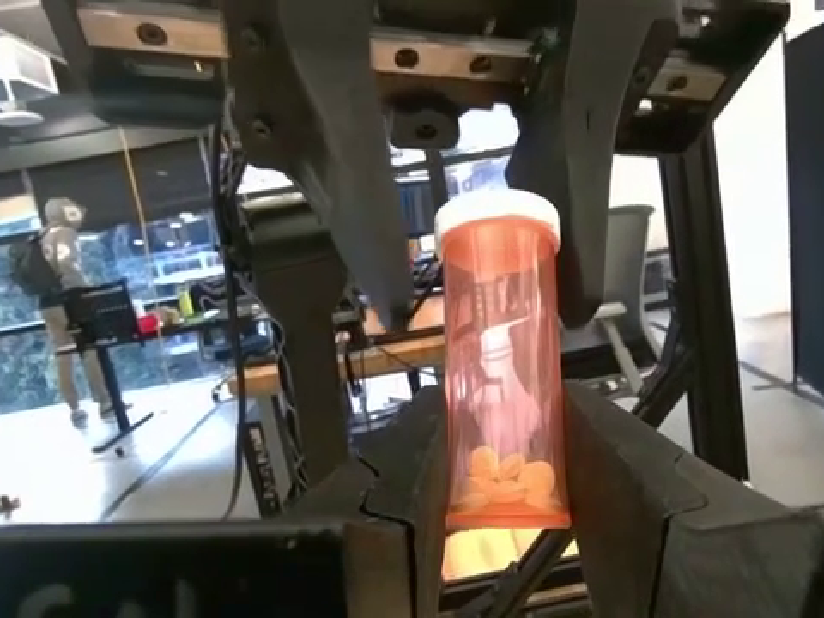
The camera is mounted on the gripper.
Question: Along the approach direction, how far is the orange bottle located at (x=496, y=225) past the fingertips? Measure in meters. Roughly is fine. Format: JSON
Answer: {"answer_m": 0.01}

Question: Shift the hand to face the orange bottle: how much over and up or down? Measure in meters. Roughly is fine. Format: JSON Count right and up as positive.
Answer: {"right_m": 0.00, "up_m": 0.03}

